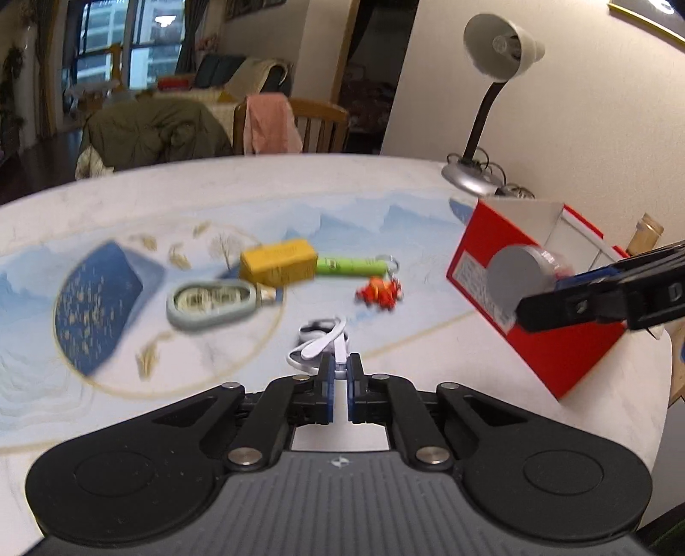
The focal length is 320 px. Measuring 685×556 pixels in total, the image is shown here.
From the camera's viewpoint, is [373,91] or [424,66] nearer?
[424,66]

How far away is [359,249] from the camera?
393 mm

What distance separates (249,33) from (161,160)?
2.255 meters

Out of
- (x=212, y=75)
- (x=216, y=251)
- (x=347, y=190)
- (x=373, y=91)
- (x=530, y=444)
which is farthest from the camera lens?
(x=373, y=91)

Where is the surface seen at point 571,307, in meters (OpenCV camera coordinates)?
(0.096, 0.009, 0.106)

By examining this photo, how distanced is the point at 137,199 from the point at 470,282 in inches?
18.37

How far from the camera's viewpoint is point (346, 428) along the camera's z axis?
214 millimetres

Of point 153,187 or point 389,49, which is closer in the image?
point 153,187

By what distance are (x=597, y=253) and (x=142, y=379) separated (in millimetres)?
625

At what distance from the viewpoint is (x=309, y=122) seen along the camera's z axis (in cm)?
114.6

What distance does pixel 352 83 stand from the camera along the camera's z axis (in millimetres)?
3522

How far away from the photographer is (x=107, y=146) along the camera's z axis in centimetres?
83.4

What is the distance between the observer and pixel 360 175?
593mm

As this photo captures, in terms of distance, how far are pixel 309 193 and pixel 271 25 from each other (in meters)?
2.395

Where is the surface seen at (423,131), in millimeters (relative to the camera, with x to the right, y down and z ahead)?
(316, -577, 1071)

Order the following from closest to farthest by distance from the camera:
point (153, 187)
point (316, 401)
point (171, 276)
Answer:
1. point (316, 401)
2. point (171, 276)
3. point (153, 187)

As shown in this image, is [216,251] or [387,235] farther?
[387,235]

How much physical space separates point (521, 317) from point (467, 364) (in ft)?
0.536

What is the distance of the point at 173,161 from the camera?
3.331ft

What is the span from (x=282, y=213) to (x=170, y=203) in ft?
0.539

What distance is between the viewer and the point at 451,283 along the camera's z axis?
1.236 ft

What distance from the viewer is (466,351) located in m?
0.294

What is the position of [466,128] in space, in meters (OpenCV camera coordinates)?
(0.424, -0.523, 0.912)
